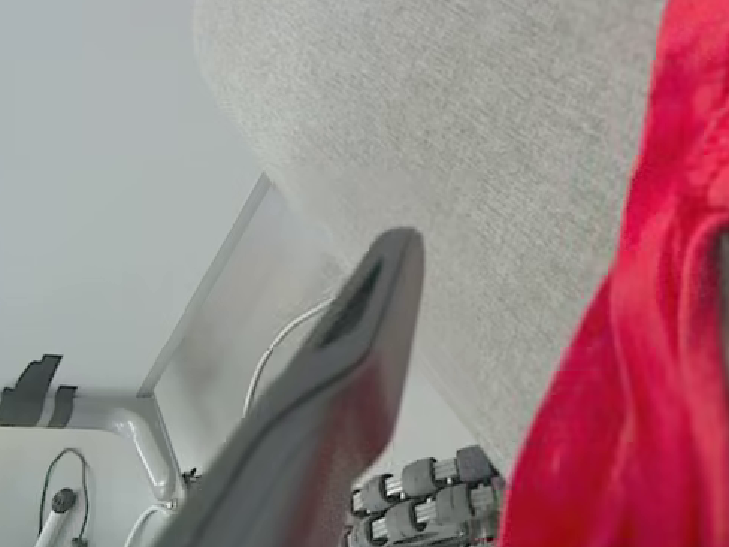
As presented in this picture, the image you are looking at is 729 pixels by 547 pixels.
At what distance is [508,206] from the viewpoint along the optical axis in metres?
0.20

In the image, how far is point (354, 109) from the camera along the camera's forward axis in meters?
0.27

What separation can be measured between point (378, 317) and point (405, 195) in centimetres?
15.0

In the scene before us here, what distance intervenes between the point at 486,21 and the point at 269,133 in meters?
0.13

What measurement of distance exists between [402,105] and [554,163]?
72mm

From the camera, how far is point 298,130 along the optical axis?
29.7 centimetres

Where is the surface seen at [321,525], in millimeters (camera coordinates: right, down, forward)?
(-4, 25, 79)

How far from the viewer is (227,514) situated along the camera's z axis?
7.2 centimetres

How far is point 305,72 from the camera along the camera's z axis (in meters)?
0.30

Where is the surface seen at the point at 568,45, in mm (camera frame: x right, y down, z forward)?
(54, -62, 188)

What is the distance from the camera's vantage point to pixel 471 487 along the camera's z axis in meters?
0.42

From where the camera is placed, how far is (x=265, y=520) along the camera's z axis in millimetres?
72

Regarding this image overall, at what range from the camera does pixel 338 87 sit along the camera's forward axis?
10.87 inches

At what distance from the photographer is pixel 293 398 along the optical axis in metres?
0.08

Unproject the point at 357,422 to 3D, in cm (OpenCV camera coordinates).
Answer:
(0.0, 1.6, 8.6)
